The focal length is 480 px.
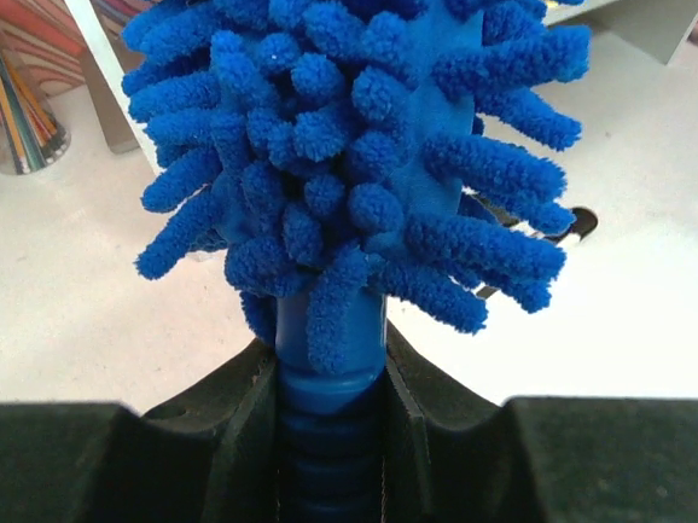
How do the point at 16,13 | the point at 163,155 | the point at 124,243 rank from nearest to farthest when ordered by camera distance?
the point at 163,155 → the point at 124,243 → the point at 16,13

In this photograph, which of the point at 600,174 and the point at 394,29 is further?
the point at 600,174

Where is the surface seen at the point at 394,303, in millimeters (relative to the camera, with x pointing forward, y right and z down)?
(390, 37, 35)

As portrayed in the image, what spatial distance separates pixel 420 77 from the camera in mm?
81

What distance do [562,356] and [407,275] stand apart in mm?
317

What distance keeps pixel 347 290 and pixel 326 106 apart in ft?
0.108

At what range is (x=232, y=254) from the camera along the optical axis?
96mm

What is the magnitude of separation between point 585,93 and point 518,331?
1.045 feet

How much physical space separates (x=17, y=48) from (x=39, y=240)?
28.4 centimetres

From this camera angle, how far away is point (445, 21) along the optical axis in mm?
81

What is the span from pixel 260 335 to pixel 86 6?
8.60 inches

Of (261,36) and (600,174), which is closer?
(261,36)

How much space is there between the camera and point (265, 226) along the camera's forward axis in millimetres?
90

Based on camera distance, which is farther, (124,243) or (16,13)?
(16,13)

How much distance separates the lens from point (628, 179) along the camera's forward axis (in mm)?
459

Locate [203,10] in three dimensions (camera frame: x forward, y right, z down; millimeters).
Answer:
(90, -28, -48)

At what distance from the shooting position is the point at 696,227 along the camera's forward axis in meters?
0.424

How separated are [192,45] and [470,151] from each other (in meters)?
0.057

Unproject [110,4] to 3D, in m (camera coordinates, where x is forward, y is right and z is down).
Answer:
(0.570, -0.292, -0.315)

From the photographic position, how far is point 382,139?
0.079 metres

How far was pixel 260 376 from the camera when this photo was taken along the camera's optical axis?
0.307 feet

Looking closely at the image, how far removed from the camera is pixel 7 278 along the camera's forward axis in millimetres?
416

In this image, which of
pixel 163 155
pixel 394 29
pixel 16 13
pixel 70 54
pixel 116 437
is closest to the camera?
pixel 116 437
